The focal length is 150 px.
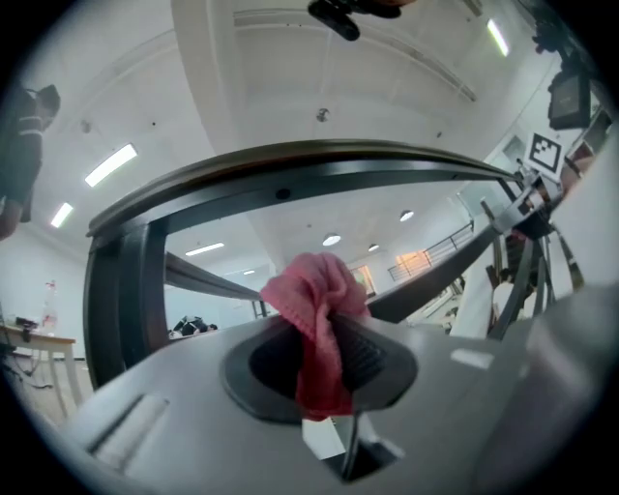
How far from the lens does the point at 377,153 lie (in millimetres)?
191

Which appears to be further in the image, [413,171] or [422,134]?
[422,134]

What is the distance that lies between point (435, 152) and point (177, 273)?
2.278ft

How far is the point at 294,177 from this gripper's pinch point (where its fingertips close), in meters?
0.145

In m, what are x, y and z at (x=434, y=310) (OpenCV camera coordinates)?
(5.994, 3.410, 5.394)

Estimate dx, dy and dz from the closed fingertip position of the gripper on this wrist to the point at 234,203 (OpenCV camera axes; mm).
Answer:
(-101, -99, 54)

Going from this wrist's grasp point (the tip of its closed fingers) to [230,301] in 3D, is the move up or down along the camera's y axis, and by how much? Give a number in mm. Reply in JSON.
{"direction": "down", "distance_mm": 1747}

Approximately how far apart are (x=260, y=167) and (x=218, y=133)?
1266 millimetres

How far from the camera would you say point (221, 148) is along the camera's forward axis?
1007mm

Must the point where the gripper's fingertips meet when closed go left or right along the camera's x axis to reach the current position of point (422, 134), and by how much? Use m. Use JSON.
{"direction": "right", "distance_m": 2.472}

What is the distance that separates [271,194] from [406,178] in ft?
0.720

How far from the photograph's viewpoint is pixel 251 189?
157mm

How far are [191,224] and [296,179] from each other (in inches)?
6.08

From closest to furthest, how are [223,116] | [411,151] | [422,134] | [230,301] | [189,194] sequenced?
[189,194] < [411,151] < [223,116] < [422,134] < [230,301]

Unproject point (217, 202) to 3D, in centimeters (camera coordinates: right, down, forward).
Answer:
(-11.0, -4.5, 15.1)

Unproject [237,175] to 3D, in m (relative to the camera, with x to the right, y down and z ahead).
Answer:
(-0.085, -0.076, 0.151)

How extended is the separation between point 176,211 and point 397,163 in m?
0.318

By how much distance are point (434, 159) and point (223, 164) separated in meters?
0.377

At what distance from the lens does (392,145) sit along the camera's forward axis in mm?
204

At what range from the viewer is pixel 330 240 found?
377.9cm

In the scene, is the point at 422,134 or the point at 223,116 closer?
the point at 223,116

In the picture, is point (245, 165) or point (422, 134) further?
point (422, 134)

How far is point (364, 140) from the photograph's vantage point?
0.196 metres

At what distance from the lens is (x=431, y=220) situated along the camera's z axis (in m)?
4.716

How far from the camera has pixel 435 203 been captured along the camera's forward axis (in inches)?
177.07

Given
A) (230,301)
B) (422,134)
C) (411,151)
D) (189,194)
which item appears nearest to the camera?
(189,194)

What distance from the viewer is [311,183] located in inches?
7.03
